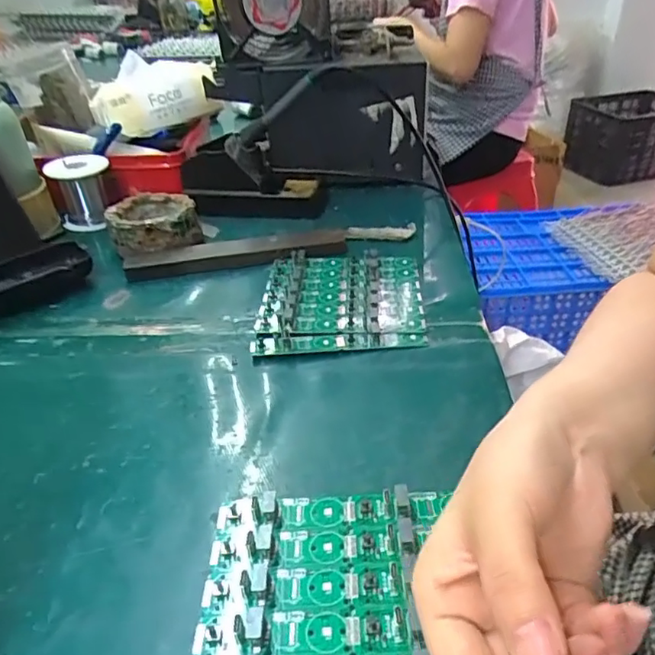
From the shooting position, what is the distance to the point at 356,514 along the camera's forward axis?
294 mm

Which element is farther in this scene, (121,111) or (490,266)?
(490,266)

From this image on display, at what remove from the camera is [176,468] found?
35.1 centimetres

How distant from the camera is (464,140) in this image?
4.761 ft

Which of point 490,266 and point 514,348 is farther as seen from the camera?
point 490,266

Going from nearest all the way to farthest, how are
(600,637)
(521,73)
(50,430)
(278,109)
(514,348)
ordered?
(600,637)
(50,430)
(278,109)
(514,348)
(521,73)

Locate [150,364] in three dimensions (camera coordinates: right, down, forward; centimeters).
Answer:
(-13.4, 2.9, 43.8)

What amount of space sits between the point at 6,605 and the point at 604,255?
119.9 cm

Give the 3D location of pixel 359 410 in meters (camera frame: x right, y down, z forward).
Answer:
(0.022, 0.057, 0.387)

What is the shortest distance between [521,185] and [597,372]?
150.5 centimetres

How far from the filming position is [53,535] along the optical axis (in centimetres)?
31.5

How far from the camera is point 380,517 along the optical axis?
0.291 meters

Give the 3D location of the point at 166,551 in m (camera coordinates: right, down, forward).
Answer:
(-0.086, 0.120, 0.302)

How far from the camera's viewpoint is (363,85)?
650 mm

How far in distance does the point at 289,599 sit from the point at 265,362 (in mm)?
204

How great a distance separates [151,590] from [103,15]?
2.011 meters

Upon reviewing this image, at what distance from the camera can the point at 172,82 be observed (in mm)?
712

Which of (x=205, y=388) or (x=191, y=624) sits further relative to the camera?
(x=205, y=388)

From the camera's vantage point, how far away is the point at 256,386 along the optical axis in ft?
1.346

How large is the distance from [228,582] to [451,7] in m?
1.487

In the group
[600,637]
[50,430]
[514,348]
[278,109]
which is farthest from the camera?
[514,348]

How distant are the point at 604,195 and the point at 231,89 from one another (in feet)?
7.810

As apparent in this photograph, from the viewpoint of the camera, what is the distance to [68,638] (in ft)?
0.874
